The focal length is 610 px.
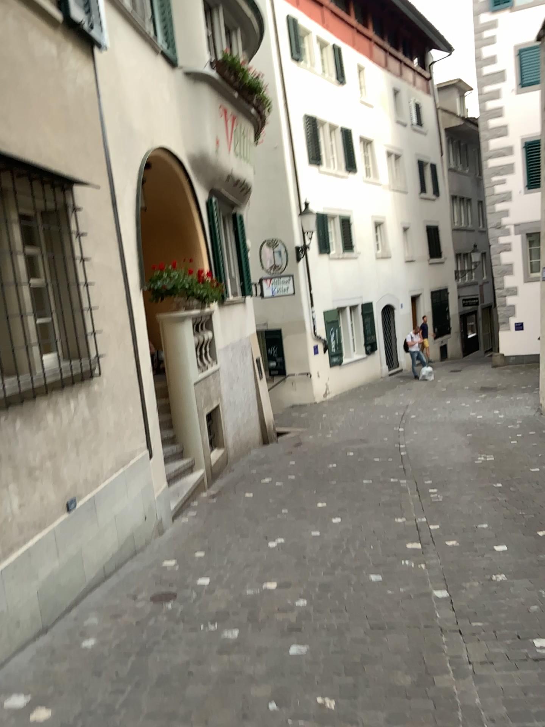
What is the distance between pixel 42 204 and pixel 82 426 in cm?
159

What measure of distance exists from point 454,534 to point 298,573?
1416 mm

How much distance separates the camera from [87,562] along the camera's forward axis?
4.36m

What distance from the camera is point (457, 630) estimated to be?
11.0 feet

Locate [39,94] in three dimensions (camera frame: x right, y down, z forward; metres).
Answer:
(-1.67, -1.90, 4.33)

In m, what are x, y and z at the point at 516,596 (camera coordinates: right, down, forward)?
(1.49, 1.44, 3.72)

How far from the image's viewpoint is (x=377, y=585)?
4.09m

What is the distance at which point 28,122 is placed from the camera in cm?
414

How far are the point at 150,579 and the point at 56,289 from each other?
2220mm

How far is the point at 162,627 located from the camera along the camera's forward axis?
367 centimetres

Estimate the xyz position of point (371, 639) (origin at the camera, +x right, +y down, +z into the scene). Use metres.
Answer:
(0.54, 1.52, 3.34)

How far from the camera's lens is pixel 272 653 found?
325 cm

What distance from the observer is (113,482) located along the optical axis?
16.0 ft

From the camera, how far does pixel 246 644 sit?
3.36 m

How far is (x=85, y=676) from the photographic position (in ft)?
10.3

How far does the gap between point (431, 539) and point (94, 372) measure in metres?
2.98
